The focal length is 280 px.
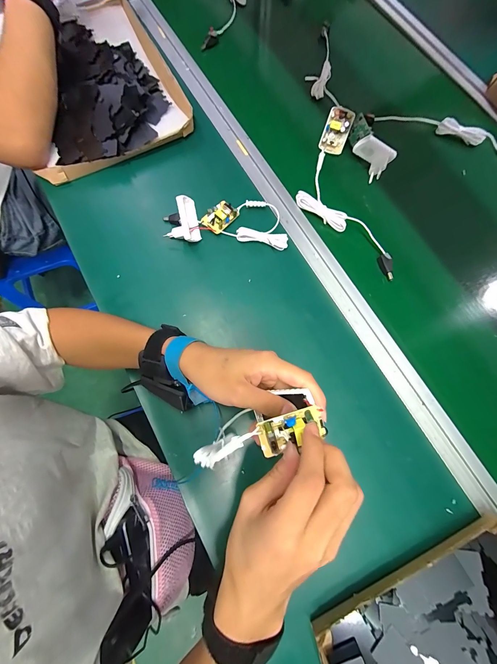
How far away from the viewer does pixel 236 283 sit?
16.17 inches

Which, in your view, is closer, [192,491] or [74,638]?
[74,638]

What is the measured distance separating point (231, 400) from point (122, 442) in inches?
12.84

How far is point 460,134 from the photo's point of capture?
1.597 ft

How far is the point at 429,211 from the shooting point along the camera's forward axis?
0.583 meters

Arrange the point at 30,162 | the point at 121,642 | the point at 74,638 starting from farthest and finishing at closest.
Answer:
the point at 30,162 → the point at 121,642 → the point at 74,638

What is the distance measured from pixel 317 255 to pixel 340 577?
0.411m

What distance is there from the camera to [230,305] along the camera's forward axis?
407 mm

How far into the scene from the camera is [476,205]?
0.544 m

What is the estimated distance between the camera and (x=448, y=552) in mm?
303

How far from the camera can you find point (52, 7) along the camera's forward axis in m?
0.437

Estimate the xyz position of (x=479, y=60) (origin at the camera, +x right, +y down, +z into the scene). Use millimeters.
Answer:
(600, -704, 733)

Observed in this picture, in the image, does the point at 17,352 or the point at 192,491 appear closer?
the point at 17,352

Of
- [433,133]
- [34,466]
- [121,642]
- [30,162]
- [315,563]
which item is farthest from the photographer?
[433,133]

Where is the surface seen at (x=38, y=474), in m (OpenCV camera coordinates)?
(-0.211, 0.143, 0.283)

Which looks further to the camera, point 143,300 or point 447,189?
point 447,189

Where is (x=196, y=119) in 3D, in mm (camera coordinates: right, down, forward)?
(-88, -362, 482)

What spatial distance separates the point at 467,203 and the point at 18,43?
0.791 meters

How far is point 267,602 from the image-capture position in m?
0.203

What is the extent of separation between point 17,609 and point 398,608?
1.146 feet

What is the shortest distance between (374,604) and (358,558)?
3.9 cm

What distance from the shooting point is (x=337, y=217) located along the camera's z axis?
1.414 feet

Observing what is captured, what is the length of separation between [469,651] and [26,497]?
0.449 metres
